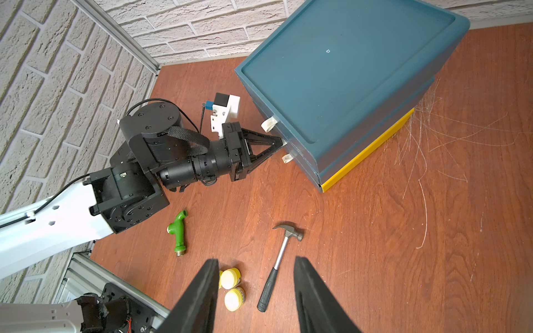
In the tool frame, what is the left/right and up/down move toward the round black cap @ 156,118? left 12.7 centimeters, up 3.1 centimeters
